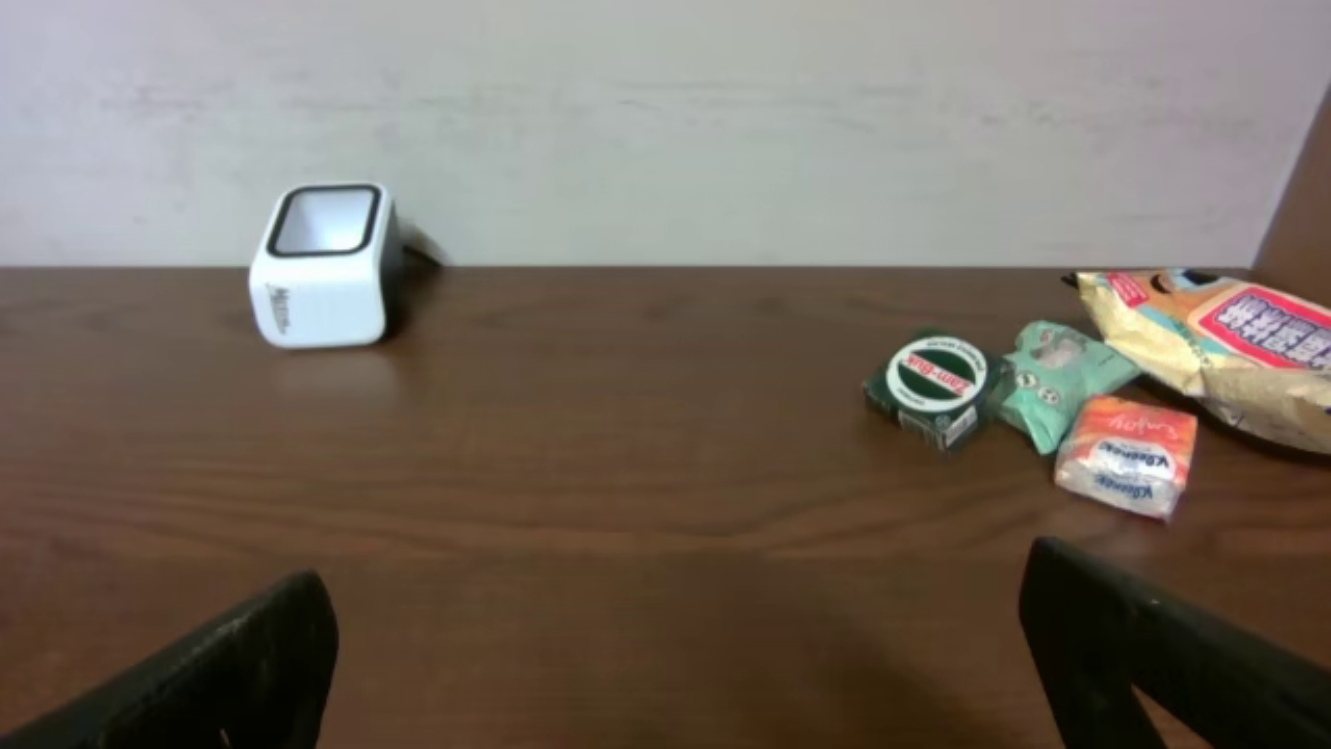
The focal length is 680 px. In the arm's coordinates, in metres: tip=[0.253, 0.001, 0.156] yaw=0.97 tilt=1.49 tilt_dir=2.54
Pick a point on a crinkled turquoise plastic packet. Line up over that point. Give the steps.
Crinkled turquoise plastic packet: pixel (1069, 367)
Going straight down, the gripper lands: below the image
Gap right in the image: about 0.251 m
Gap up in the image: about 0.298 m
Image right, in the arm's axes = (cos(yaw), sin(yaw)) = (cos(0.97), sin(0.97)) = (0.565, 0.825)
Image up, in the arm's axes = (-sin(yaw), cos(yaw)) = (-0.825, 0.565)
Move = gap right * image right + gap up * image up = 0.251 * (0.565, 0.825) + 0.298 * (-0.825, 0.565) = (-0.104, 0.375) m
Goal = tip + move = (0.253, 0.001) + (-0.104, 0.375) = (0.149, 0.376) m
Length of the move = sqrt((-0.104)^2 + 0.375^2) = 0.389 m
Already lined up (within 0.02 m)? 0.389 >= 0.02, so no
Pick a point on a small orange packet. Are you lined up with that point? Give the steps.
Small orange packet: pixel (1126, 454)
Going straight down, the gripper lands: below the image
Gap right in the image: about 0.237 m
Gap up in the image: about 0.215 m
Image right, in the arm's axes = (cos(yaw), sin(yaw)) = (cos(0.97), sin(0.97)) = (0.565, 0.825)
Image up, in the arm's axes = (-sin(yaw), cos(yaw)) = (-0.825, 0.565)
Move = gap right * image right + gap up * image up = 0.237 * (0.565, 0.825) + 0.215 * (-0.825, 0.565) = (-0.043, 0.317) m
Goal = tip + move = (0.253, 0.001) + (-0.043, 0.317) = (0.210, 0.318) m
Length of the move = sqrt((-0.043)^2 + 0.317^2) = 0.320 m
Lined up (within 0.02 m)? 0.320 >= 0.02, so no
